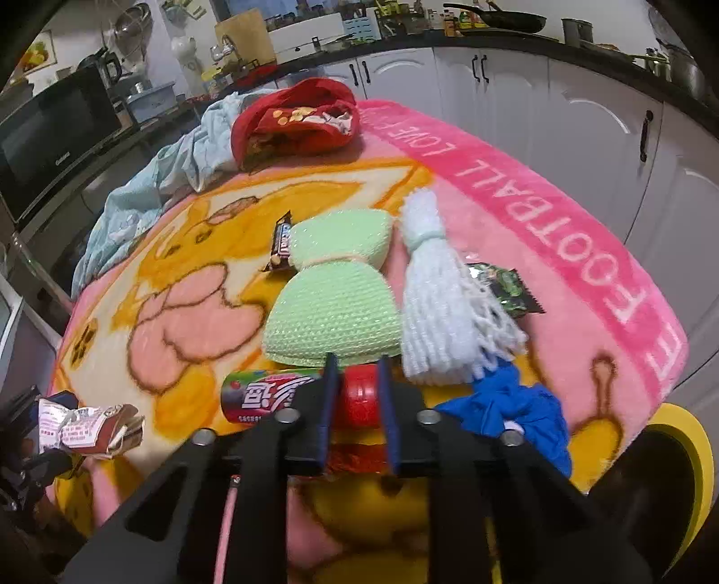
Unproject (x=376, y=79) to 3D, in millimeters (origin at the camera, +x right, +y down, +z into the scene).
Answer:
(98, -1089, 1075)

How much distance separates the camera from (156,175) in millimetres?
394

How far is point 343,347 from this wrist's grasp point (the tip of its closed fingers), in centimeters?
1.7

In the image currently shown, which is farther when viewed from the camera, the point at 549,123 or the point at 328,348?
the point at 549,123

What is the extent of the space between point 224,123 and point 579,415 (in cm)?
62.3

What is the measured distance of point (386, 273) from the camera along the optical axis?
19.8 centimetres

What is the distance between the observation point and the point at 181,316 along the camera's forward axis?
0.735 ft

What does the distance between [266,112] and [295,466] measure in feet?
1.387

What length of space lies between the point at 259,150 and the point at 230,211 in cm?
14.9

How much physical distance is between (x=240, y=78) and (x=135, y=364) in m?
1.439

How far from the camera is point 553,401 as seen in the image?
10.1cm

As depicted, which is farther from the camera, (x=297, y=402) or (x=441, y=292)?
(x=441, y=292)

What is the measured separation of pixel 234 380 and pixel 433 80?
1.583 m

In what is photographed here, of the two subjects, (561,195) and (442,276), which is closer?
(442,276)

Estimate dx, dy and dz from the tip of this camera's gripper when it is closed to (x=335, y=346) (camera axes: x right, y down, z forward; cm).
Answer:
(-1.2, -1.0, 1.3)

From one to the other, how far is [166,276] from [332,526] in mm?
313

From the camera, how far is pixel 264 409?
126 millimetres

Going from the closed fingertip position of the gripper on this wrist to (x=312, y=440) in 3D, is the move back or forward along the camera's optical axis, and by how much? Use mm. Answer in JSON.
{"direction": "back", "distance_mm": 59}

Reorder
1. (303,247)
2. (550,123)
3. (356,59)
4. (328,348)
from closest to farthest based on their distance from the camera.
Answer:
(328,348) < (303,247) < (550,123) < (356,59)

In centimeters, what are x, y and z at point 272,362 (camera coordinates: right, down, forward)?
(-5.6, 4.5, 17.3)

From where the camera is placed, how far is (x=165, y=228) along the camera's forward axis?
37.6cm

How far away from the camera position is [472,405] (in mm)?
110

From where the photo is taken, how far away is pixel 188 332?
0.686 ft

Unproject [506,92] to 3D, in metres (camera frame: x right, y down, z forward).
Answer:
(0.541, -0.738, 0.688)

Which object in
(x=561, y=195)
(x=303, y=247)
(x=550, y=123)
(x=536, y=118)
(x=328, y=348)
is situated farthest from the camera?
(x=536, y=118)

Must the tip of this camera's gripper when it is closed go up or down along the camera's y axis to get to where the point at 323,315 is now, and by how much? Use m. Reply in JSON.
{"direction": "up", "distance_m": 0.026}

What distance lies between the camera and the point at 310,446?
68 millimetres
